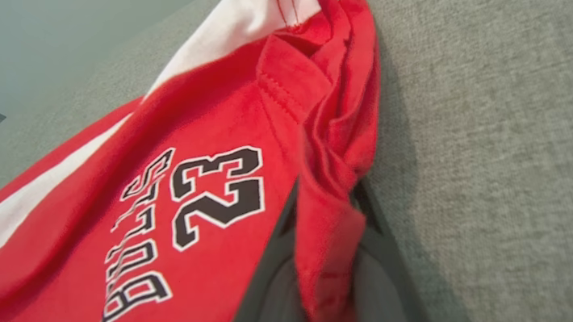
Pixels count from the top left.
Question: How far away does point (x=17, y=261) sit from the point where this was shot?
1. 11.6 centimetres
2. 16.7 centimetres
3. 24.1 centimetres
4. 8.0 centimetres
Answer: 2

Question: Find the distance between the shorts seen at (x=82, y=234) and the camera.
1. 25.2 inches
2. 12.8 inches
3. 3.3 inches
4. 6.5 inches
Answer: 4

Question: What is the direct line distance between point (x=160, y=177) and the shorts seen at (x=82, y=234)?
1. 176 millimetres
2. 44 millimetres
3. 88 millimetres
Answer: 2

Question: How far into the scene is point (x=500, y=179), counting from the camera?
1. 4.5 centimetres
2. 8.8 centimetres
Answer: 2

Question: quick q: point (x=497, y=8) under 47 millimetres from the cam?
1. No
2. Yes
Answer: 1

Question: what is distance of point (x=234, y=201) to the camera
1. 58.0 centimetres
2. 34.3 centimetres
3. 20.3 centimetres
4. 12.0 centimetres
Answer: 4

